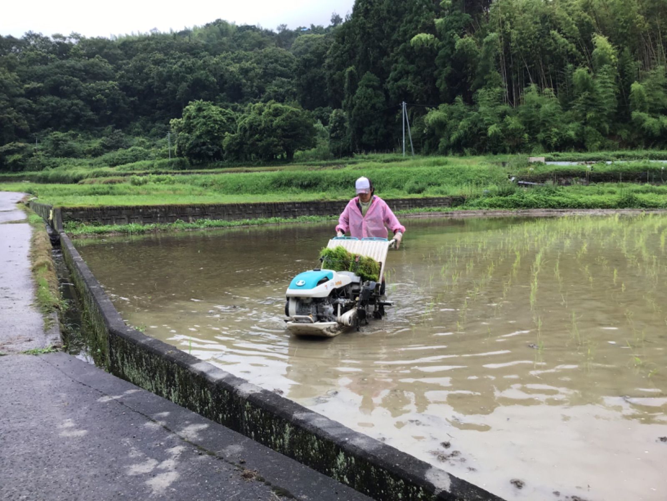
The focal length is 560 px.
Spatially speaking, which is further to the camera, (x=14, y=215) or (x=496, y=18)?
(x=496, y=18)

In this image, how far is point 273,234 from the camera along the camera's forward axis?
17.1 m

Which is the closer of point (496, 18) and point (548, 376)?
point (548, 376)

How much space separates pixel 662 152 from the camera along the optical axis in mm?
30719

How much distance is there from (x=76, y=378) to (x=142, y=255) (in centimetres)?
929

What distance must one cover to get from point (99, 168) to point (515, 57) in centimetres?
3459

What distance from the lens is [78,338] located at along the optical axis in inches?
247

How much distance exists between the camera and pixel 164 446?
2719 mm

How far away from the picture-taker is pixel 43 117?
214 feet

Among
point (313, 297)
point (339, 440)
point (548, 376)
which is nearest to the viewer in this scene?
point (339, 440)

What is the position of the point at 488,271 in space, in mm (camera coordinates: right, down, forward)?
(2717, 361, 9719)

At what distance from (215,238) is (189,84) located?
58.6 meters

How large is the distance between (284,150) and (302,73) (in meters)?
18.7

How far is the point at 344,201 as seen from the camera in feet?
77.7

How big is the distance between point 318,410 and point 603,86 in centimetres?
3641

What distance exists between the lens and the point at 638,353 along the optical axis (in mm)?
4914

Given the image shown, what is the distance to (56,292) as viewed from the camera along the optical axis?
7.36 m

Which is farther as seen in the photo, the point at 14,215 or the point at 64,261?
the point at 14,215

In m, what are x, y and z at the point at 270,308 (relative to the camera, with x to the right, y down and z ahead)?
(-0.83, 0.76, 7.27)

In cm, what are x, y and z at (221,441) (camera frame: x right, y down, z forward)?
(-56, 95, 277)

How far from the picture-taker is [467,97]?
43344 millimetres

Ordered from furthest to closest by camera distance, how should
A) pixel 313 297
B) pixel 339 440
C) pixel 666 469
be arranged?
pixel 313 297
pixel 666 469
pixel 339 440

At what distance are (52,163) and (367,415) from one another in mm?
59087
